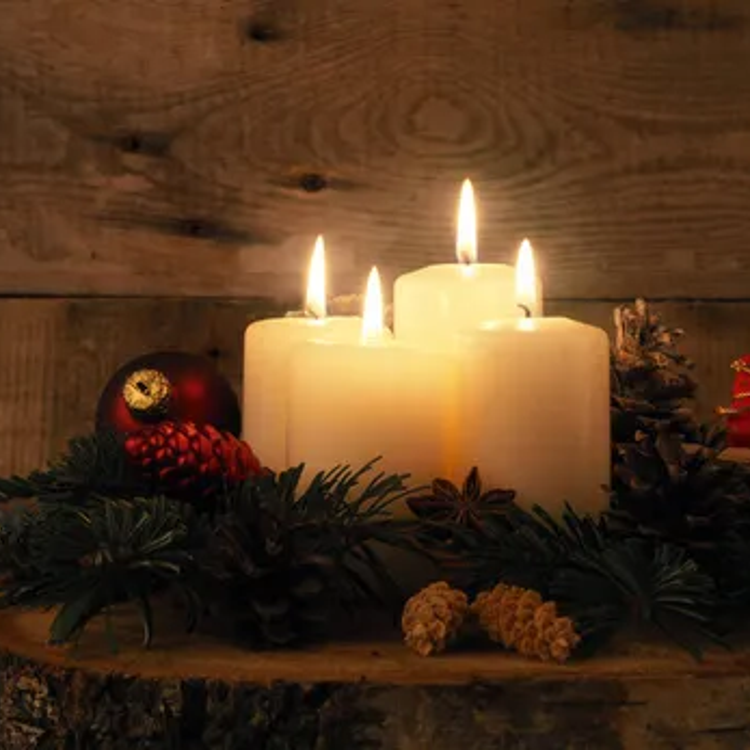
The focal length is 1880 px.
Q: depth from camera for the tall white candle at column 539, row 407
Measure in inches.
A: Approximately 29.5 inches.
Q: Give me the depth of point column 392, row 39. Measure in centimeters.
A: Maybe 112.5 centimeters.
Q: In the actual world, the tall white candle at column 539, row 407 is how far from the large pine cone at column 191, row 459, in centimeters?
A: That's roughly 14.1 centimeters.
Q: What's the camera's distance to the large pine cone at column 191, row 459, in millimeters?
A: Looks like 762 millimeters.
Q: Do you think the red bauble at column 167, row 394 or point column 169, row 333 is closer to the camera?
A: Going with the red bauble at column 167, row 394.
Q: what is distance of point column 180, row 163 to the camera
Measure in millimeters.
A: It's roughly 1133 millimeters from the lens.
